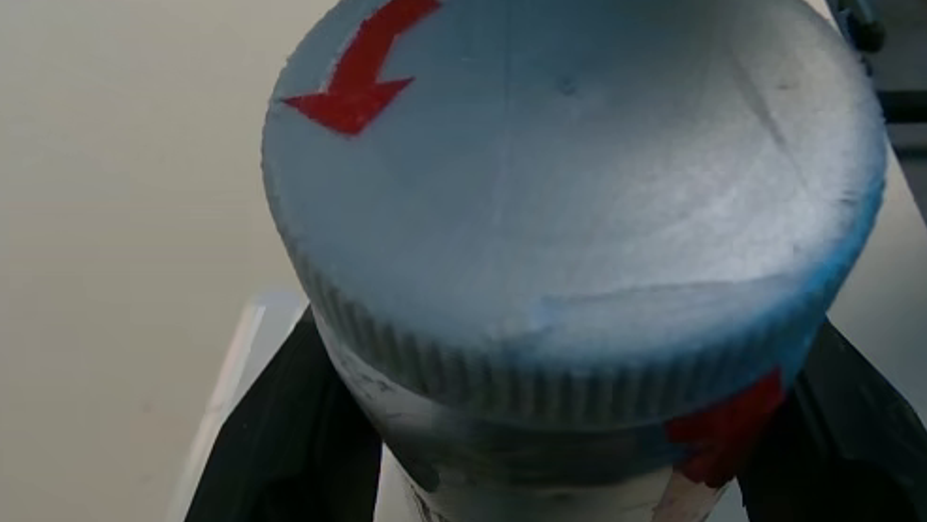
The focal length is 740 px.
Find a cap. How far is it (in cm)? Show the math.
Position in the image: (573, 163)
Edges: (264, 178), (882, 178)
Size in the image = 882 - 264 = 618 px
True size: about 5.6 cm
Depth = focal length * true size / size in the image = 740 * 5.6 / 618 = 6.7 cm
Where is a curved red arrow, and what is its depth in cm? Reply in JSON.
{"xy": [355, 97], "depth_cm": 7.2}
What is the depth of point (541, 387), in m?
0.060
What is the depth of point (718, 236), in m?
0.062
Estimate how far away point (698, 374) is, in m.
0.060
